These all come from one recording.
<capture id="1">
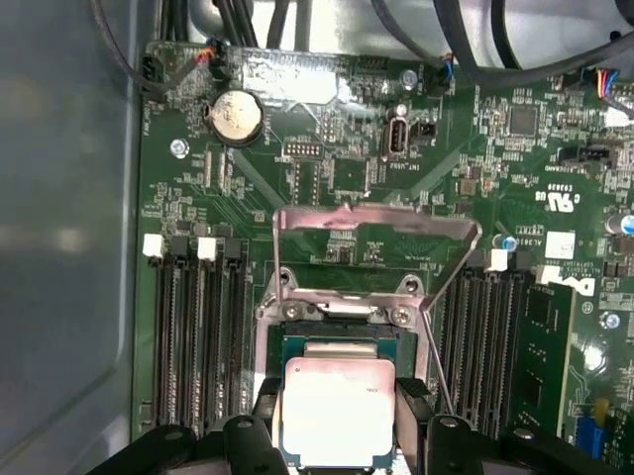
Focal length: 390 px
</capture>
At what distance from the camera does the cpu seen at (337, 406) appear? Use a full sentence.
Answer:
Judging by eye, the cpu seen at (337, 406) is 15.0 cm from the camera.
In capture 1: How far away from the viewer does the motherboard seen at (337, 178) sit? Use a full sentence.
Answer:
From the lens, the motherboard seen at (337, 178) is about 16.9 cm away.
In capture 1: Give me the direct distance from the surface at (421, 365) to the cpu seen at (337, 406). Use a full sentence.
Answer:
The surface at (421, 365) and the cpu seen at (337, 406) sit about 4.6 cm from each other.
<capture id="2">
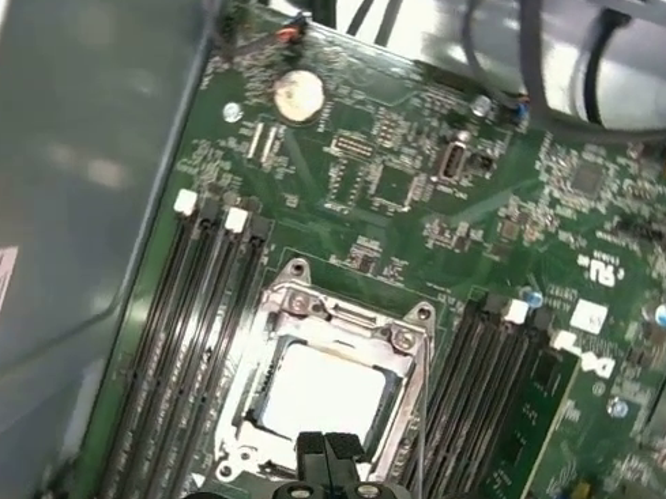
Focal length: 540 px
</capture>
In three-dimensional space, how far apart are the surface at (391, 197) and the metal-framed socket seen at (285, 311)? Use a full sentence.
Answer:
A string stretched from the surface at (391, 197) to the metal-framed socket seen at (285, 311) would measure 6.4 cm.
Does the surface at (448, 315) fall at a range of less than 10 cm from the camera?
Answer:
no
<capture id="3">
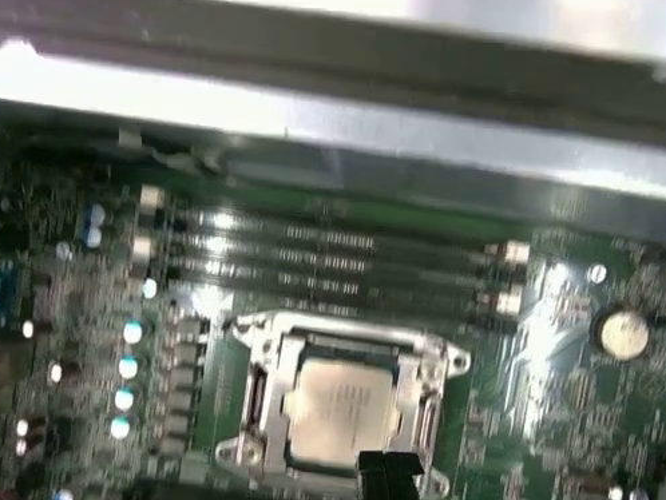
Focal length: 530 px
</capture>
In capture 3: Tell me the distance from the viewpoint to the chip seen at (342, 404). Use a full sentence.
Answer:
The photo places the chip seen at (342, 404) at a depth of 22.1 cm.
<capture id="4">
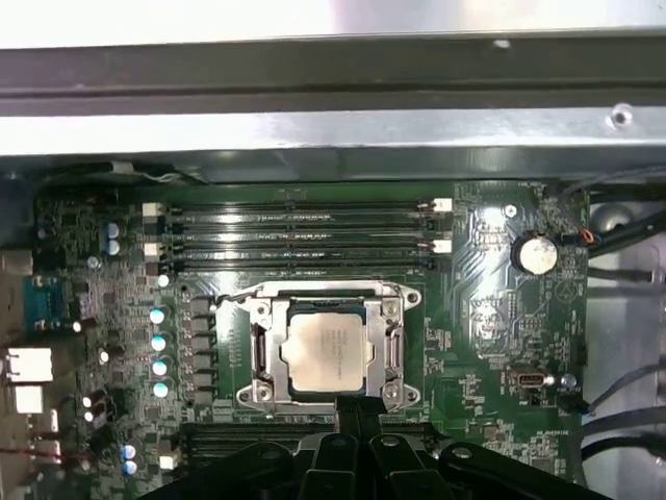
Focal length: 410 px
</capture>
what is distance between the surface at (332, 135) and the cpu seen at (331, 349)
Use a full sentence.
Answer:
distance from the surface at (332, 135) to the cpu seen at (331, 349) is roughly 16.5 cm
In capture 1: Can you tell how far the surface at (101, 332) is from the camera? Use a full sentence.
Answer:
The scene depth at the surface at (101, 332) is 14.7 cm.
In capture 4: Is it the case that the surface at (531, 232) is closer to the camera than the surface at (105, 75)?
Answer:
no
